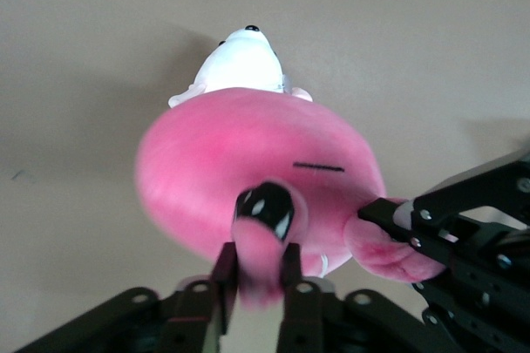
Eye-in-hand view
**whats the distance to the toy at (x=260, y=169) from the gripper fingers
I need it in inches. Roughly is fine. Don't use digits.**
two inches

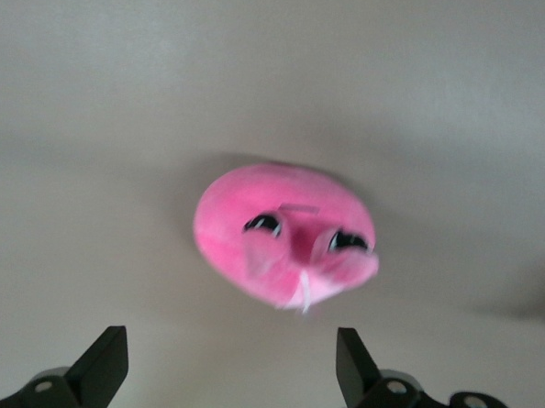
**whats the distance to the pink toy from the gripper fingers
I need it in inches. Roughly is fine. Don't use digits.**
five inches

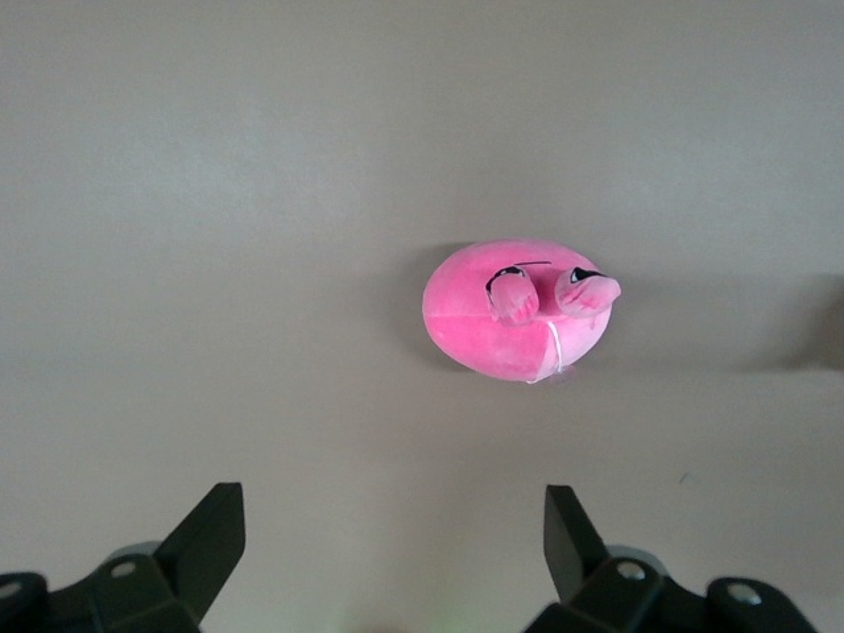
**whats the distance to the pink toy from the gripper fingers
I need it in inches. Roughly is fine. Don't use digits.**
eleven inches

